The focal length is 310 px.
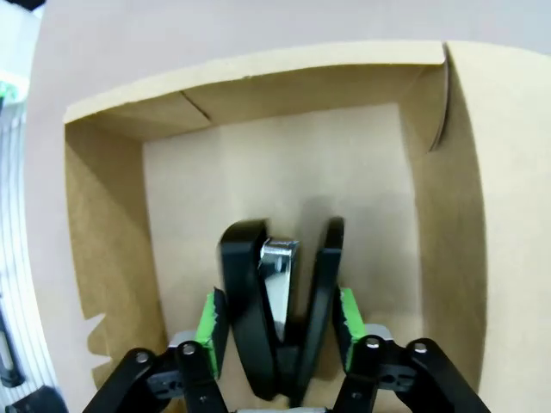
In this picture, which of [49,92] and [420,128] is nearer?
[420,128]

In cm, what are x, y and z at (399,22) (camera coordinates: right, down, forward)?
(9.3, -14.3, 19.1)

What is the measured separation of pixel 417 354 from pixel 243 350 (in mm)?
84

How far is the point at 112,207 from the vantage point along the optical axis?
0.163m

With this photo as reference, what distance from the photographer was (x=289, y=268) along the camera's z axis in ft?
0.458

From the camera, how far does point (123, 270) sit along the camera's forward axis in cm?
16.6

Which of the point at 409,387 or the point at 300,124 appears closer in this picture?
the point at 409,387

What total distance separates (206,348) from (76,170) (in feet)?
0.340

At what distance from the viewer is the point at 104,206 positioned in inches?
6.08

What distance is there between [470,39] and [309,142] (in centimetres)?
16.0

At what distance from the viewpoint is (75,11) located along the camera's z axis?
0.229 m

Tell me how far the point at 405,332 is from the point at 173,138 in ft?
0.680

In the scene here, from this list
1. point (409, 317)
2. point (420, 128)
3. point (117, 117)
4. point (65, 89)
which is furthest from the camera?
point (65, 89)

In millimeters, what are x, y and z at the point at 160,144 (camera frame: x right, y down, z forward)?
(-82, -50, 211)

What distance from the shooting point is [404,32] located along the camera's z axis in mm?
191

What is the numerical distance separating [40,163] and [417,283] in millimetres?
323

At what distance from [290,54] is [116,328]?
15.9 centimetres

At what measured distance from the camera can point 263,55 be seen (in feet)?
0.370

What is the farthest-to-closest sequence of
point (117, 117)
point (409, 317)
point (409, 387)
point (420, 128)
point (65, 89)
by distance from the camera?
point (65, 89) → point (409, 317) → point (420, 128) → point (117, 117) → point (409, 387)

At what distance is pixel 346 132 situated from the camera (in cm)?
19.4

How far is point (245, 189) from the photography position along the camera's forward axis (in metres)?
0.202

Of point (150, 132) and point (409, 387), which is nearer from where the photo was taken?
point (409, 387)

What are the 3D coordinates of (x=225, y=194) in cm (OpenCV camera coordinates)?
(-3.3, -1.3, 20.4)
